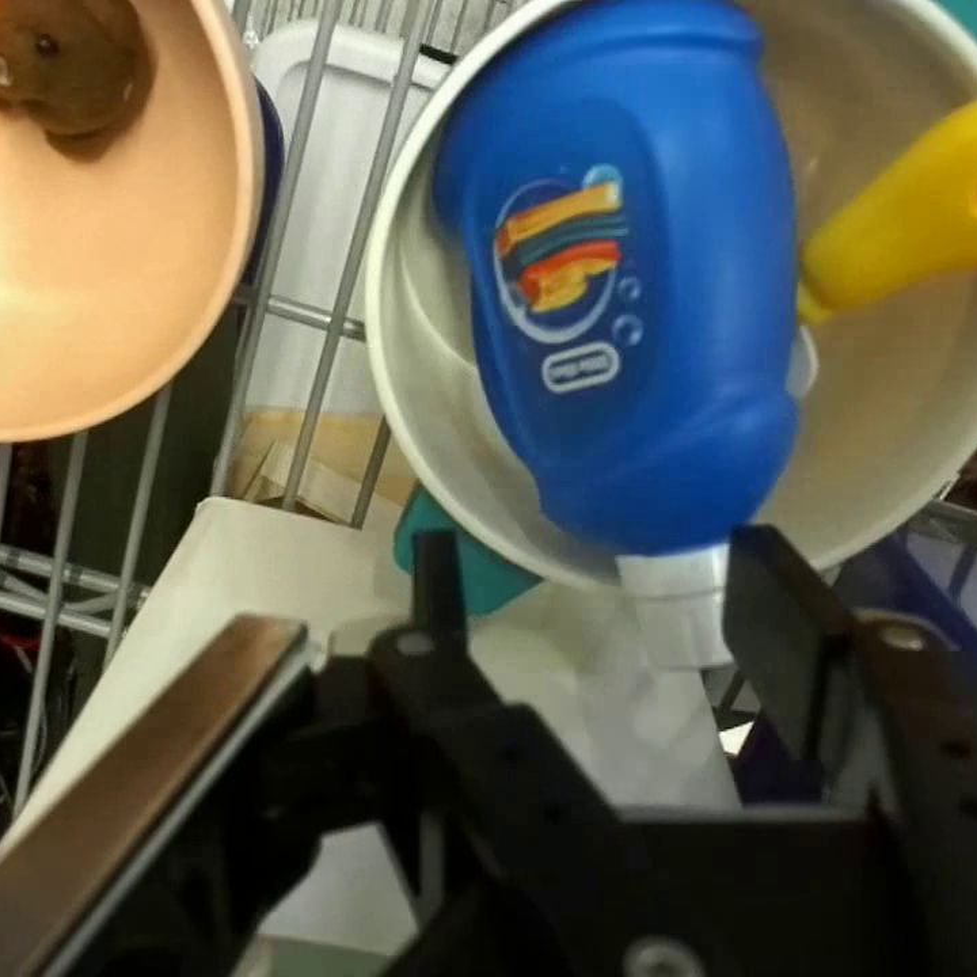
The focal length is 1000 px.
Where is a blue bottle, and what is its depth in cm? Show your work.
Position in the image: (614, 171)
Endpoints: (480, 372), (793, 300)
Apparent size = √((793 − 480)² + (372 − 300)²) = 321 px
True size ≈ 6.2 cm
Distance = focal length × true size ÷ apparent size = 1000 × 6.2 ÷ 321 = 19.3 cm
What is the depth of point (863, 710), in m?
0.111
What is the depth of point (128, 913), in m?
0.082
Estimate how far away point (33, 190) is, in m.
0.240
